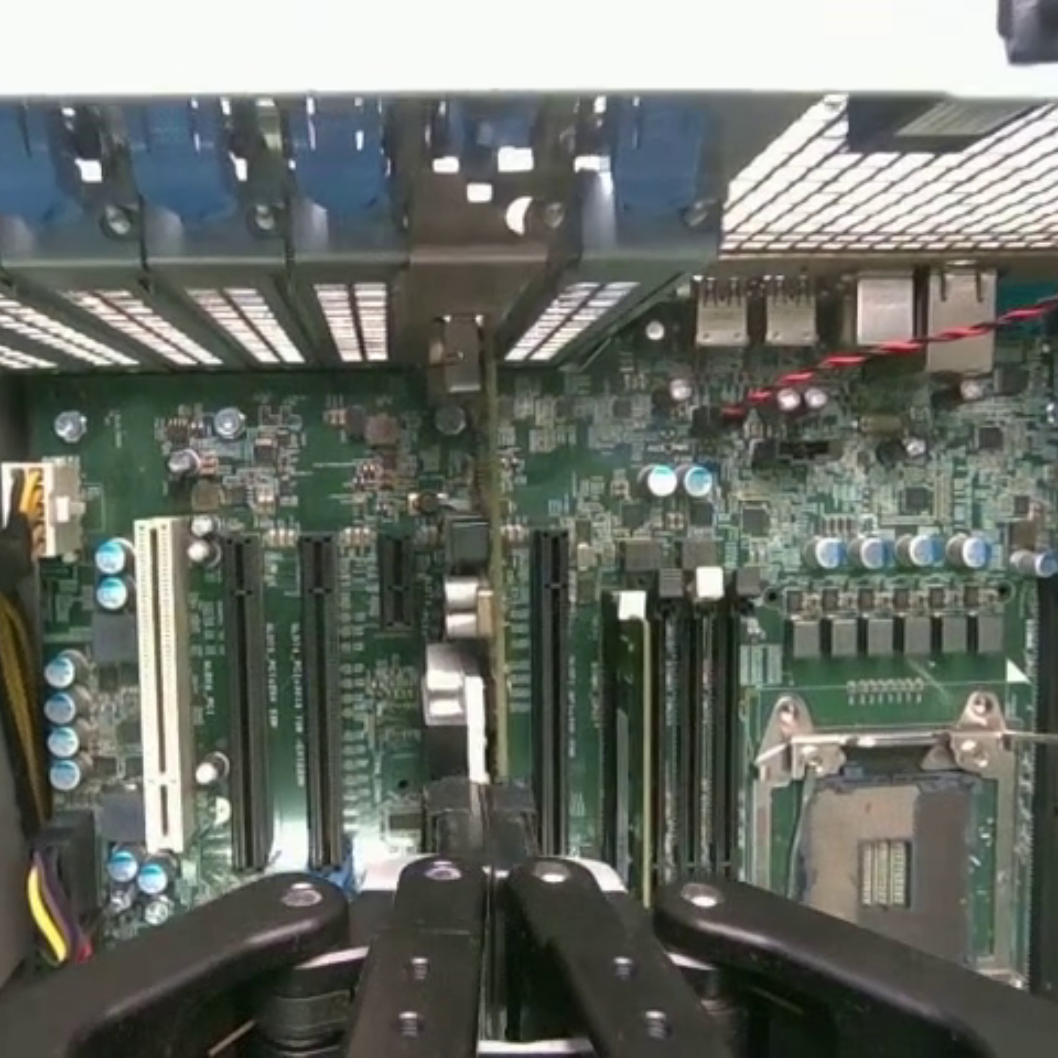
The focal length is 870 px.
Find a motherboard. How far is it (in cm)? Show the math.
Position in the image: (750, 627)
Endpoints: (44, 630), (1034, 641)
Apparent span = sqrt((1034 - 44)**2 + (641 - 630)**2) = 990 px
Real span ~ 27.4 cm
Depth = focal length * real span / apparent span = 870 * 27.4 / 990 = 24.1 cm
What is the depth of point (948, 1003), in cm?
8.0
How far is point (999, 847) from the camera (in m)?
0.245
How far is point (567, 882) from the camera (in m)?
0.110
